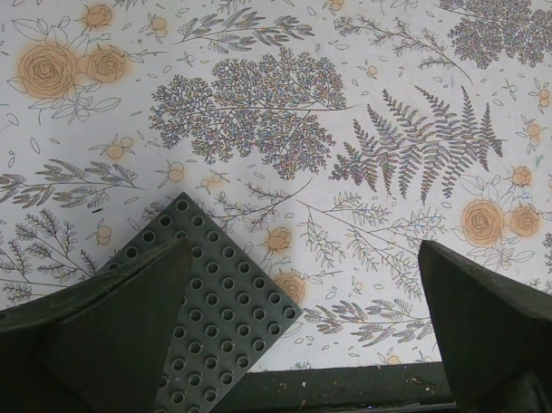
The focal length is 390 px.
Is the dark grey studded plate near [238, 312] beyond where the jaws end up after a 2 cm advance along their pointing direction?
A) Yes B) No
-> A
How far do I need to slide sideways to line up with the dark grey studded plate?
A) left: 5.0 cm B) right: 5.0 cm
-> A
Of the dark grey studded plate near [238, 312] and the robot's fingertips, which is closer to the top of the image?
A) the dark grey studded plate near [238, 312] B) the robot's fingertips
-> B
